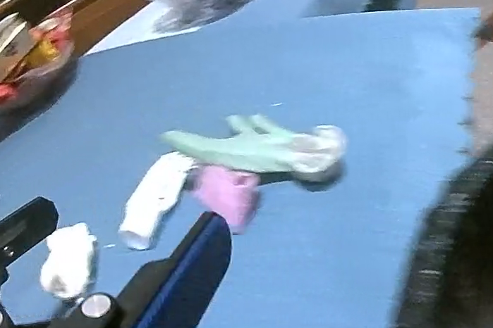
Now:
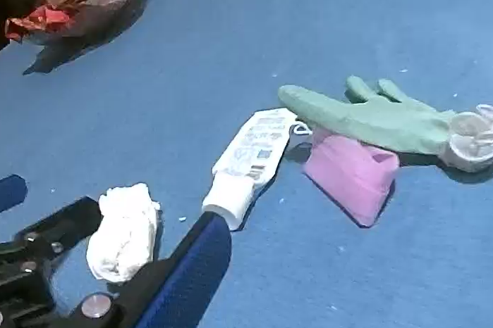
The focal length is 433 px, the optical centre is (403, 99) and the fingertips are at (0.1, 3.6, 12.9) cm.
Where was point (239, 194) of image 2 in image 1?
[148, 220]
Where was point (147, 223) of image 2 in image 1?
[86, 253]
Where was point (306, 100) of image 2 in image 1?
[181, 141]
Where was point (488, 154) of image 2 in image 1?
[321, 166]
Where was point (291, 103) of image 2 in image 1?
[172, 144]
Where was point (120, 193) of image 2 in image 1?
[64, 231]
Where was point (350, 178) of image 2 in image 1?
[219, 197]
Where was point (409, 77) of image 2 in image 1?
[281, 109]
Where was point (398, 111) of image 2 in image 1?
[256, 140]
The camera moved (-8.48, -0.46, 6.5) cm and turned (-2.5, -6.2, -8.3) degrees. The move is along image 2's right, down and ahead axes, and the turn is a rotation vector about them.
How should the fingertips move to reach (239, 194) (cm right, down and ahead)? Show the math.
In image 1: (148, 220)
Lens distortion: too large to triangulate
Depth ≈ 25.9 cm
Right of the camera ≈ -10.5 cm
Down from the camera ≈ 6.1 cm
Offset = (right, down, depth) - fingertips = (-10.5, 6.1, 25.9) - (0.1, 3.6, 12.9) = (-10.6, 2.5, 13.0) cm
Is that point where the fingertips would close? no
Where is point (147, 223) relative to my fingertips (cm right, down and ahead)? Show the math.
In image 1: (86, 253)
Lens distortion: too large to triangulate
Depth ≈ 23.7 cm
Right of the camera ≈ -16.6 cm
Down from the camera ≈ 8.1 cm
Offset = (right, down, depth) - fingertips = (-16.6, 8.1, 23.7) - (0.1, 3.6, 12.9) = (-16.7, 4.5, 10.8) cm
Is that point where the fingertips would close? no
